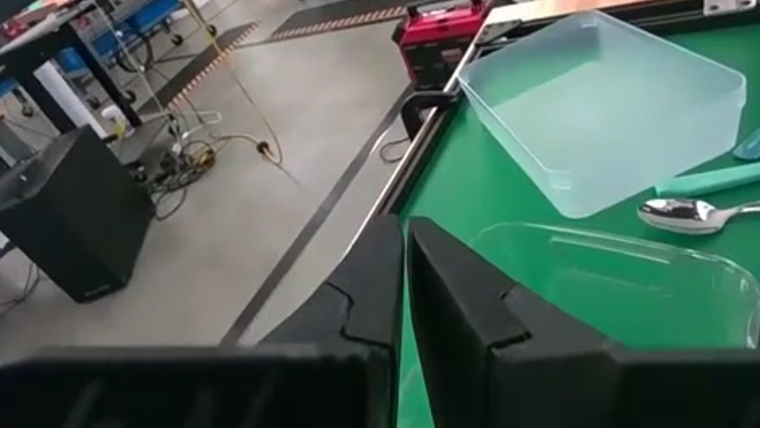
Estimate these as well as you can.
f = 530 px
Question: What is the projected distance from the fingertips to the light blue handle at [695, 184] along the approach direction? (Unit: m) Number only.
Answer: 0.308

Question: left or right to line up w/ the light blue handle at [695, 184]?
Answer: right

